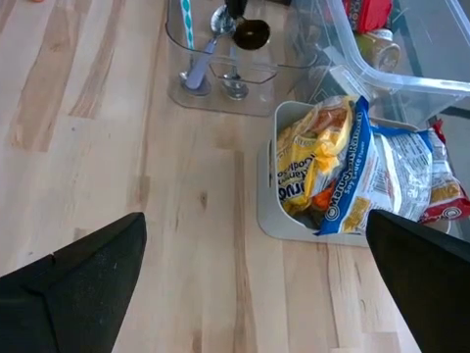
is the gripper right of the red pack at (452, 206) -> No.
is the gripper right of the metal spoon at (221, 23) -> Yes.
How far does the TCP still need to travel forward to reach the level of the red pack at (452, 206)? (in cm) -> 18.9 cm.
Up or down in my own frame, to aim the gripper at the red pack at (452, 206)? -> Down.
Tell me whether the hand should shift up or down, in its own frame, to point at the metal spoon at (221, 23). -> Up.
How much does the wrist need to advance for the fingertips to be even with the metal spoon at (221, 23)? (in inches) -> 16.7 in.
